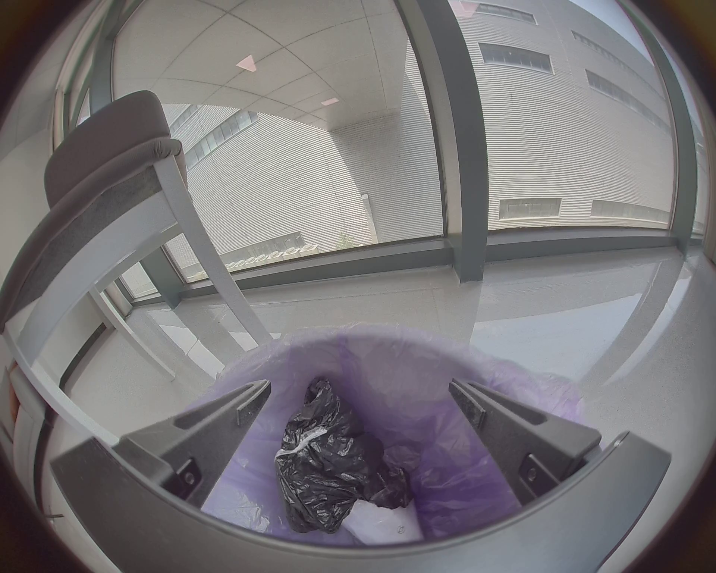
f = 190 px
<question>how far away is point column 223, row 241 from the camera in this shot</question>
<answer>approx. 72.7 centimeters</answer>
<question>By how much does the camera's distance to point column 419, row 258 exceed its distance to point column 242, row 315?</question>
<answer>approx. 31.8 centimeters</answer>
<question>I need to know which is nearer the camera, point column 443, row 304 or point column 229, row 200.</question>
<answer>point column 443, row 304</answer>
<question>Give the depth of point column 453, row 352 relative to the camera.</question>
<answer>approx. 9.0 centimeters</answer>
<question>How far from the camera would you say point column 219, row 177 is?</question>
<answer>approx. 56.1 centimeters</answer>
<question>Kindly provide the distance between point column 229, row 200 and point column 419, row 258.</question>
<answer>approx. 70.5 centimeters</answer>
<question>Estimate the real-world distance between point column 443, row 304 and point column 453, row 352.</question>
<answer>approx. 37.7 centimeters</answer>
